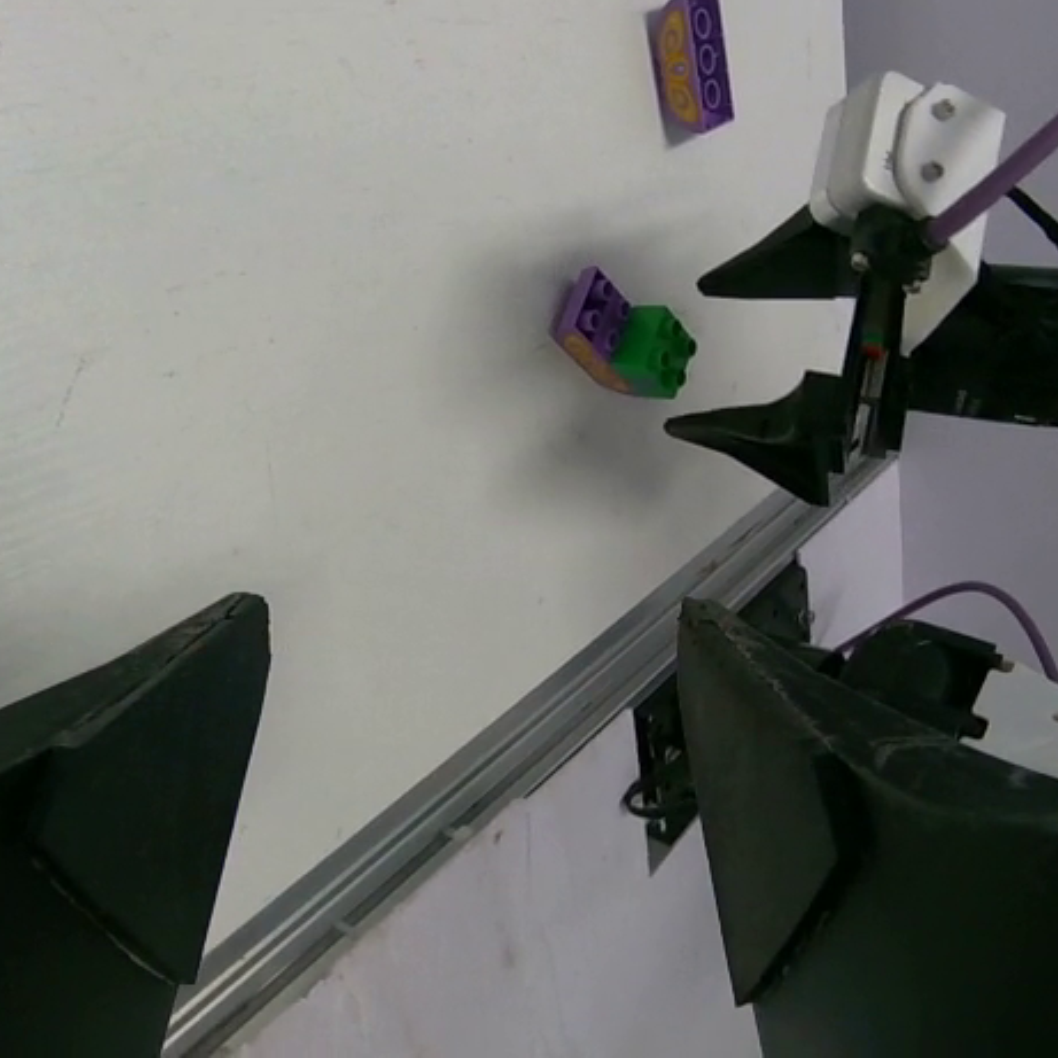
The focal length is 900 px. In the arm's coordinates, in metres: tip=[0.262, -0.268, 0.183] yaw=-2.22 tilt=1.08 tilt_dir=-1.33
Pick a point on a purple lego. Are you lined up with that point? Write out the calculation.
Purple lego: pixel (689, 53)
Going straight down, the gripper lands at: (44, 526)
Gap right in the picture ~ 0.294 m
Gap up in the picture ~ 0.201 m
Picture right, in the arm's axes = (cos(yaw), sin(yaw)) = (cos(-2.22), sin(-2.22)) = (-0.605, -0.797)
Picture up, in the arm's axes = (-sin(yaw), cos(yaw)) = (0.797, -0.605)
Move = gap right * picture right + gap up * picture up = 0.294 * (-0.605, -0.797) + 0.201 * (0.797, -0.605) = (-0.018, -0.356) m
Goal = tip + move = (0.262, -0.268) + (-0.018, -0.356) = (0.244, -0.624) m
Distance to move = sqrt((-0.018)**2 + (-0.356)**2) = 0.356 m
Lined up (within 0.02 m)? 0.356 >= 0.02, so no
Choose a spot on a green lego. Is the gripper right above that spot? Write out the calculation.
Green lego: pixel (652, 352)
Going straight down, the gripper lands at: (44, 526)
Gap right in the picture ~ 0.250 m
Gap up in the picture ~ 0.057 m
Picture right, in the arm's axes = (cos(yaw), sin(yaw)) = (cos(-2.22), sin(-2.22)) = (-0.605, -0.797)
Picture up, in the arm's axes = (-sin(yaw), cos(yaw)) = (0.797, -0.605)
Move = gap right * picture right + gap up * picture up = 0.250 * (-0.605, -0.797) + 0.057 * (0.797, -0.605) = (-0.106, -0.234) m
Goal = tip + move = (0.262, -0.268) + (-0.106, -0.234) = (0.156, -0.502) m
Distance to move = sqrt((-0.106)**2 + (-0.234)**2) = 0.257 m
Lined up (within 0.02 m)? 0.257 >= 0.02, so no
